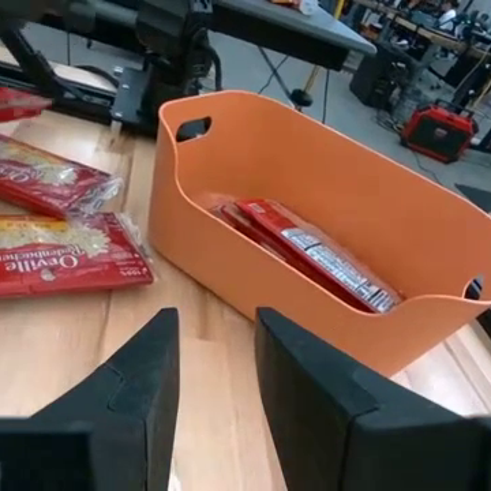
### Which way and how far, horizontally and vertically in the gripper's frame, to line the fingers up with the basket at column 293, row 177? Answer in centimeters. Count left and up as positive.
-10.8, -3.9

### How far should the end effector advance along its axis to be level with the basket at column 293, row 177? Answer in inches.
14.3

